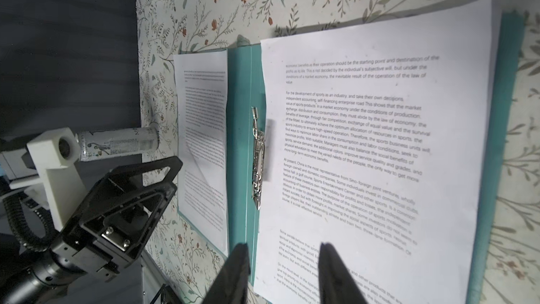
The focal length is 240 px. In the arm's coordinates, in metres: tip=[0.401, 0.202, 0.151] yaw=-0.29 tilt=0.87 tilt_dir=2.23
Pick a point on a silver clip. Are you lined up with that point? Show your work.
Silver clip: pixel (259, 136)
Where the gripper would land, going straight down: (397, 186)
Offset right in the picture ≈ -0.162 m
Offset up in the picture ≈ 0.031 m
Picture right, in the arm's axes = (cos(yaw), sin(yaw)) = (cos(-0.29), sin(-0.29)) = (0.958, -0.286)
Picture up, in the arm's axes = (-sin(yaw), cos(yaw)) = (0.286, 0.958)
Move = offset right * picture right + offset up * picture up = -0.162 * (0.958, -0.286) + 0.031 * (0.286, 0.958) = (-0.146, 0.076) m
Target = tip + move = (0.401, 0.202) + (-0.146, 0.076) = (0.255, 0.278) m
Distance to move = sqrt((-0.146)^2 + 0.076^2) = 0.165 m
Lined up (within 0.02 m)? 0.165 >= 0.02, so no
